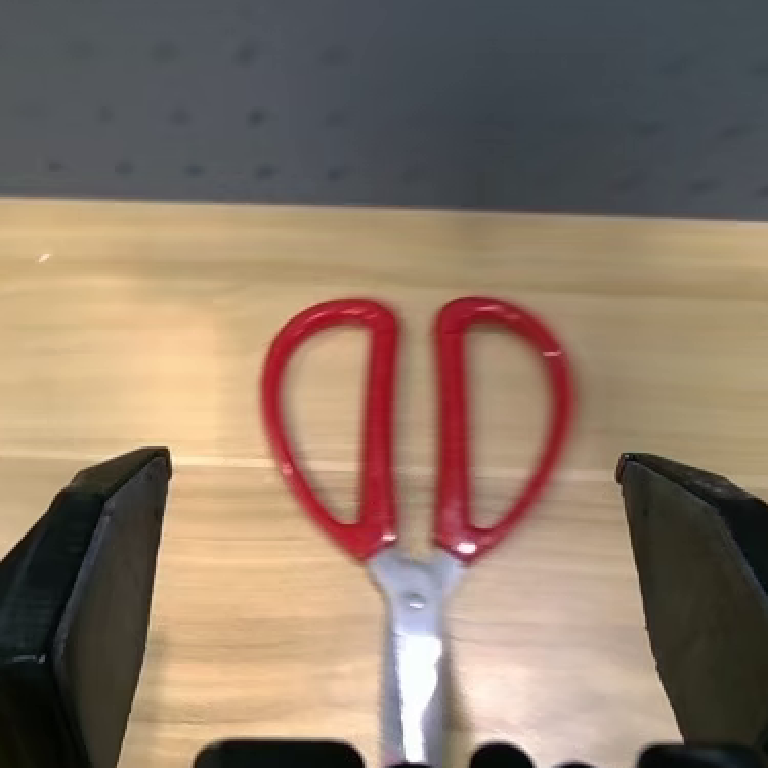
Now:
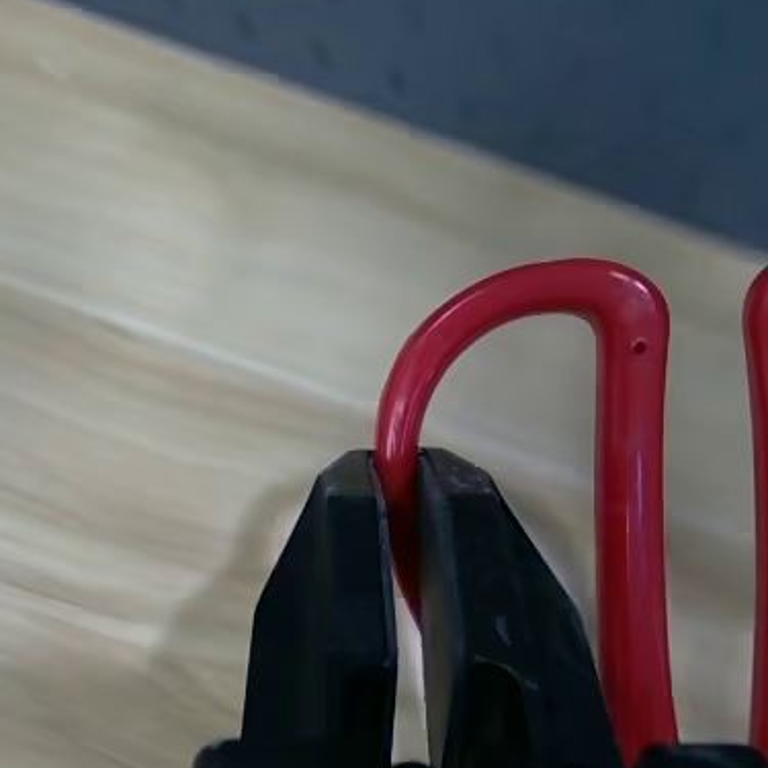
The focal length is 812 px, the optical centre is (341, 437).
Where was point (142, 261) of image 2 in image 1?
[165, 400]
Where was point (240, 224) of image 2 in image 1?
[239, 340]
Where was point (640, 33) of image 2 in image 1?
[535, 73]
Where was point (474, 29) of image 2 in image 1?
[389, 114]
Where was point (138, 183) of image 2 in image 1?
[141, 333]
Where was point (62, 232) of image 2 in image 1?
[90, 397]
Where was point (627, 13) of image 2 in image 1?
[518, 61]
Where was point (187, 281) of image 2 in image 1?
[208, 406]
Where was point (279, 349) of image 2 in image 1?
[306, 441]
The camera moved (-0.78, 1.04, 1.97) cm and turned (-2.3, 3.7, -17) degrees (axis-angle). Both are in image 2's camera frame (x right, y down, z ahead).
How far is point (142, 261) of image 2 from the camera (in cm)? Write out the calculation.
In image 1: (165, 400)
Lens distortion: small
With the camera's turn undone = (165, 400) rotated by (2.3, -3.7, 17) degrees = (133, 308)
Parallax in y = 308 - 261 = 47 px
Pixels from centre = 308 - 437 = -129 px
Depth = (focal length · move down - pixels from centre · move ahead) / parallax = (812 · 1.04 - (-129) · 1.97) / 47 = (844.48 - (-254.13)) / 47 = 1098.61 / 47 = 23.4 cm
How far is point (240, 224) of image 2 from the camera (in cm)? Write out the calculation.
In image 1: (239, 340)
Lens distortion: small
With the camera's turn undone = (239, 340) rotated by (2.3, -3.7, 17) degrees = (224, 272)
Parallax in y = 272 - 224 = 48 px
Pixels from centre = 272 - 437 = -165 px
Depth = (focal length · move down - pixels from centre · move ahead) / parallax = (812 · 1.04 - (-165) · 1.97) / 48 = (844.48 - (-325.05)) / 48 = 1169.53 / 48 = 24.4 cm
